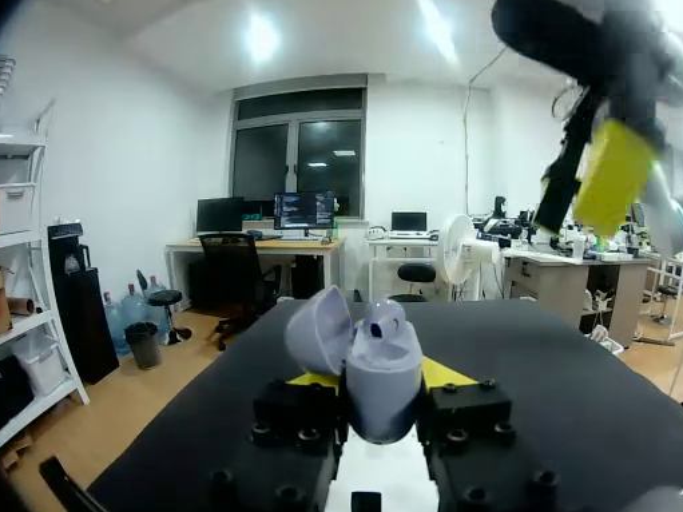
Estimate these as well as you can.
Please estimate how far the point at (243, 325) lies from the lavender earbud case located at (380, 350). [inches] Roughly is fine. approx 89 in
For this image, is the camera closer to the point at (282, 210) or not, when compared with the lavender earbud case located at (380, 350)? no
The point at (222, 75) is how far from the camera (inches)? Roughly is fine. The depth is 92 in.
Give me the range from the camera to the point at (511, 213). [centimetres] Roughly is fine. Roughly 233 cm from the viewpoint.
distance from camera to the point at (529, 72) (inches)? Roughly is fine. The camera is 73 in from the point at (529, 72).
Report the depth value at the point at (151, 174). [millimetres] Depth: 2067 mm.
